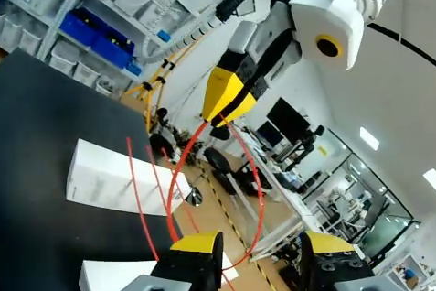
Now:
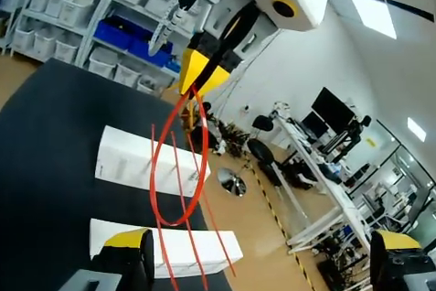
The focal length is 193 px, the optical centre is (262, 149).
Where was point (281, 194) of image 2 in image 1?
[236, 203]
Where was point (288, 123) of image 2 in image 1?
[243, 131]
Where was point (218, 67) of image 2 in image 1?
[249, 94]
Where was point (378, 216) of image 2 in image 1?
[334, 222]
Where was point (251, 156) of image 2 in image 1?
[207, 165]
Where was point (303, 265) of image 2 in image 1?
[265, 273]
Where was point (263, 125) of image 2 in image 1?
[220, 134]
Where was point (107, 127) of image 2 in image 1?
[80, 141]
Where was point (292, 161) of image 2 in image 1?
[245, 169]
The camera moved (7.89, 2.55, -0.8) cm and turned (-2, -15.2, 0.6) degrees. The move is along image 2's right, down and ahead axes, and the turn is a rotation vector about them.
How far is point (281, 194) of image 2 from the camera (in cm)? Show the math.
Match in image 1: (236, 203)
Lens distortion: small
Without the rotation = (236, 203) rotated by (2, 15.2, -0.6) degrees = (288, 196)
Shift in x = 288 - 281 = 7 px, too small to triangulate
Depth by eye: about 262.6 cm
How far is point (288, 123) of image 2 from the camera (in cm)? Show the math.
Match in image 1: (243, 131)
Lens distortion: small
Without the rotation = (243, 131) rotated by (2, 15.2, -0.6) degrees = (294, 124)
Shift in x = 294 - 288 = 6 px, too small to triangulate
Depth by eye: about 246.1 cm
